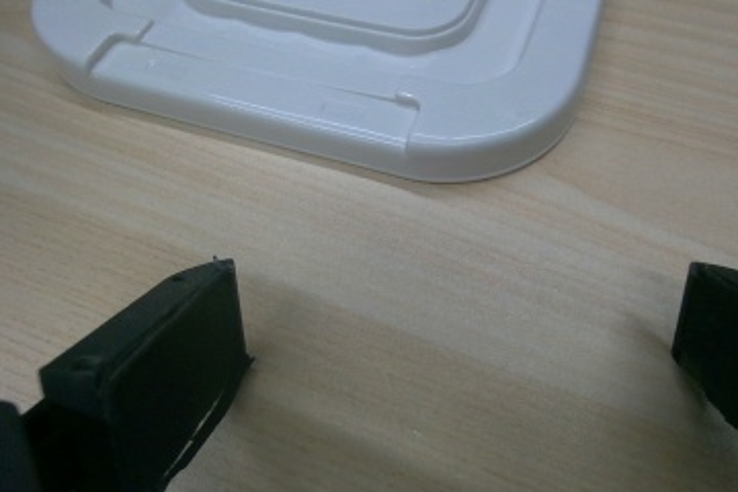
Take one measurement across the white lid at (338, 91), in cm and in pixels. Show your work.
True span: about 14.0 cm
Endpoints: (80, 91), (577, 91)
Span in the image = 577 - 80 = 497 px
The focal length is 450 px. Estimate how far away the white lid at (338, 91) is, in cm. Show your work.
Distance = focal length * true span / span in the image = 450 * 14.0 / 497 = 12.7 cm
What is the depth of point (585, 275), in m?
0.105
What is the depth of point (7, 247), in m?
0.110
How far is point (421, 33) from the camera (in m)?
0.129
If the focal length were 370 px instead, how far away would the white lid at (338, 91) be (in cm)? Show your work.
Distance = focal length * true span / span in the image = 370 * 14.0 / 497 = 10.4 cm
